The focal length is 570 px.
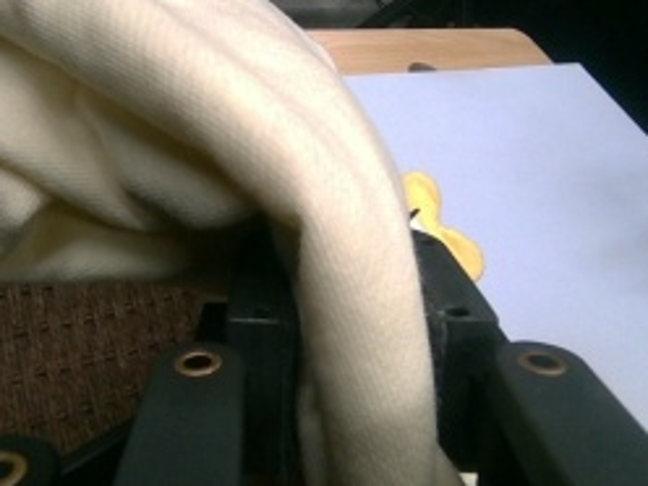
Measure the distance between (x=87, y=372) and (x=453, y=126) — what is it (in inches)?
16.64

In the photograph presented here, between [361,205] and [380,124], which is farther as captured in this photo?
[380,124]

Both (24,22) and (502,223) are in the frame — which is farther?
(502,223)

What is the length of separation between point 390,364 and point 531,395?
0.016 meters

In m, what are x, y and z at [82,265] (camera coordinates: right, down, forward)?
(-0.042, 0.004, 0.094)

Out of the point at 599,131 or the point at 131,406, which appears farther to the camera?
the point at 599,131

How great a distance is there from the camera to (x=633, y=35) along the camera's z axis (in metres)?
1.288

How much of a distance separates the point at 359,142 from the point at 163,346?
266 millimetres

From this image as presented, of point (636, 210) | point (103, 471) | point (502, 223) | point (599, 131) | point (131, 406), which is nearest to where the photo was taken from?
point (103, 471)

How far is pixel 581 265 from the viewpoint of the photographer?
0.522 m

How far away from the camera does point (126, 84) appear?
7.2cm

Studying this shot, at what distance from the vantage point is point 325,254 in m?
0.071

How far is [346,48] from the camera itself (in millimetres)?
615

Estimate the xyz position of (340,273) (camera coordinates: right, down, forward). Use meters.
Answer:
(0.002, 0.004, 0.071)

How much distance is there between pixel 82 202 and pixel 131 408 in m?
0.237

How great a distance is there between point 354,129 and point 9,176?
0.053 meters

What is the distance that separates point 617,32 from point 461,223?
109.0 cm

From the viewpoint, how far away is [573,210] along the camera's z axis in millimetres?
570

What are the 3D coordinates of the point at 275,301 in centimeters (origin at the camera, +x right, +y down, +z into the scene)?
(-0.7, 0.8, 8.1)

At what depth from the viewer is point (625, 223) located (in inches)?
23.20

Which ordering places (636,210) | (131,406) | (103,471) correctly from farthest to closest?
(636,210)
(131,406)
(103,471)

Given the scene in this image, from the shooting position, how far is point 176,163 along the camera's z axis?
0.263 feet

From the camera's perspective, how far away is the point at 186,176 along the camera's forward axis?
0.081 meters
